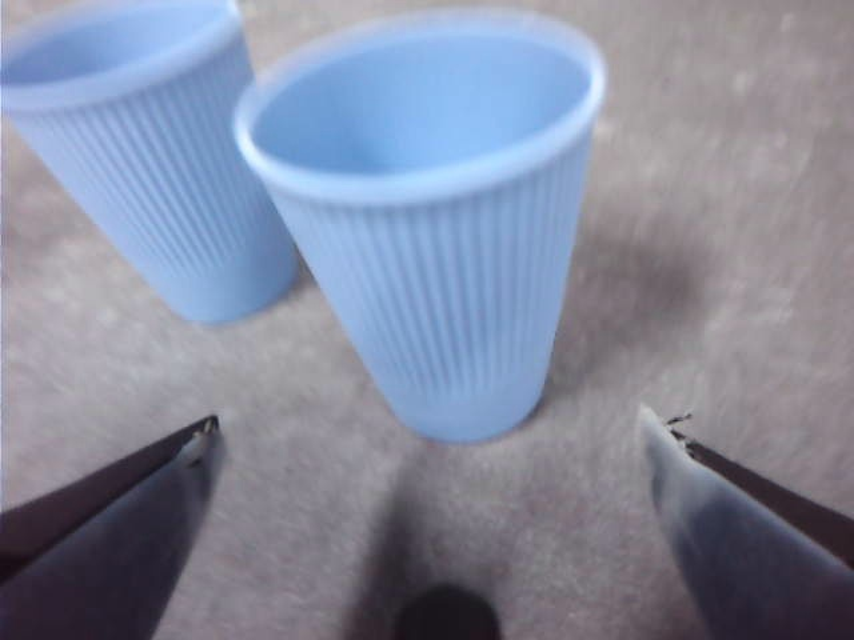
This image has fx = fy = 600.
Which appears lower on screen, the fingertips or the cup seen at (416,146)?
the fingertips
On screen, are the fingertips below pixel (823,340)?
yes
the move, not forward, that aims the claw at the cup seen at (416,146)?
left by 0.6 cm and up by 5.5 cm
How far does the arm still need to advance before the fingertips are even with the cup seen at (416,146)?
about 7.1 cm
